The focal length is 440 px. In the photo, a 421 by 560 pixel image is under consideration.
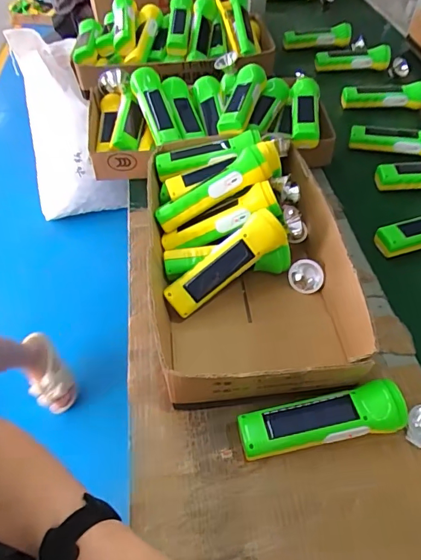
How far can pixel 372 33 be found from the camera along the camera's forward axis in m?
1.382

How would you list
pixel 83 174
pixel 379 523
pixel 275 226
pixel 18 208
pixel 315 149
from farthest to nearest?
pixel 18 208 → pixel 83 174 → pixel 315 149 → pixel 275 226 → pixel 379 523

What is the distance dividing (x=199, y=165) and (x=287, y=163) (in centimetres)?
13.3

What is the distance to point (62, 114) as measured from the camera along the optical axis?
1.464m

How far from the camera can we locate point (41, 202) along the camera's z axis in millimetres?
1664

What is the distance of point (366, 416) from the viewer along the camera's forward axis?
42.9 centimetres

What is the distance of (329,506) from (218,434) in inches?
4.93

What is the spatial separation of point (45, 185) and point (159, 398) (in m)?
1.363

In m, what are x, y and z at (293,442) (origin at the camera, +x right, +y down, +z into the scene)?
(0.081, 0.158, 0.424)

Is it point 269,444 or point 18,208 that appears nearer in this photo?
point 269,444

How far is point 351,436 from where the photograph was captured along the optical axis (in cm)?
43.3

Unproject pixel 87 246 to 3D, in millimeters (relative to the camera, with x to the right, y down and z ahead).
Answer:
(-473, -129, 1675)

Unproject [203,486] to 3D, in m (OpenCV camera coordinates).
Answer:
(-0.007, 0.202, 0.426)

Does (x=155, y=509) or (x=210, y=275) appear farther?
(x=210, y=275)

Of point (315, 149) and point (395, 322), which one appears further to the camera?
point (315, 149)

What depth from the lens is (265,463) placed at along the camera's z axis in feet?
1.437

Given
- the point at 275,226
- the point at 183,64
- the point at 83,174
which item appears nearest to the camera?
the point at 275,226

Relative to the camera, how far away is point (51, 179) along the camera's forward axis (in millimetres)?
1612

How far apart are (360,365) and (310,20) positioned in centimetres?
131.2

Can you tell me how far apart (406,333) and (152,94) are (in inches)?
21.77

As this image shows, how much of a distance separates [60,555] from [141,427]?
0.470 ft

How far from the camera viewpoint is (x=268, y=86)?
2.529 feet

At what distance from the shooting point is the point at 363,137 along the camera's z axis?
0.787 meters
